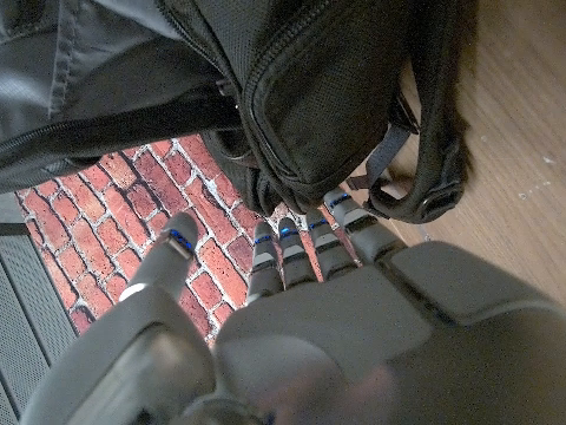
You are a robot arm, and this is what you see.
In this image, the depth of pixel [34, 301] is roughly 1293 mm.
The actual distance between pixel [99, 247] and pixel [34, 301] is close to 1053 mm.
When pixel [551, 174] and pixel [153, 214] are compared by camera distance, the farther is pixel [153, 214].
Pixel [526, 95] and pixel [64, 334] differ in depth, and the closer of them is pixel [526, 95].
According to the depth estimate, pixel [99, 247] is 709 mm from the camera.
